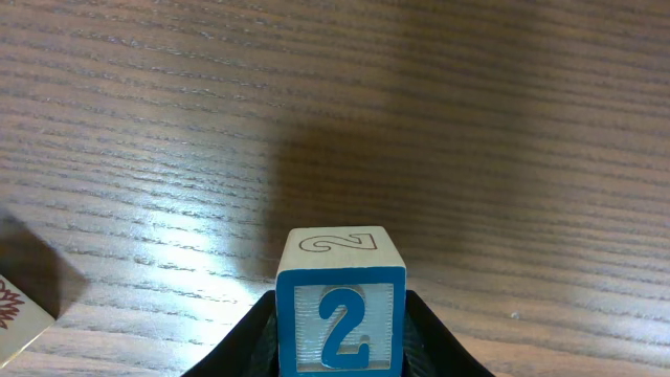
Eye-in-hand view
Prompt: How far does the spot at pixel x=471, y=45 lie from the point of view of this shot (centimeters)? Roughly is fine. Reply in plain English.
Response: In this image, the depth of the spot at pixel x=471, y=45 is roughly 10 centimeters.

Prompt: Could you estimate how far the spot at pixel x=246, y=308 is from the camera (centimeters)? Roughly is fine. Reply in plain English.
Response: Relative to the camera, the spot at pixel x=246, y=308 sits at a depth of 11 centimeters.

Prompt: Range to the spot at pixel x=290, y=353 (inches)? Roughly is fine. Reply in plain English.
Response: Measured from the camera, the spot at pixel x=290, y=353 is 3 inches away.

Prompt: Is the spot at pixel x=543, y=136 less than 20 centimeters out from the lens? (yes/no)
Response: Yes

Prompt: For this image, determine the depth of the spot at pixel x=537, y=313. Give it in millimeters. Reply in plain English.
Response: From where the picture was taken, the spot at pixel x=537, y=313 is about 116 millimeters away.

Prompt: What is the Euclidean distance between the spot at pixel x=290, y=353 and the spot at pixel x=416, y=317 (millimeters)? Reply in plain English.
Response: distance from the spot at pixel x=290, y=353 to the spot at pixel x=416, y=317 is roughly 29 millimeters

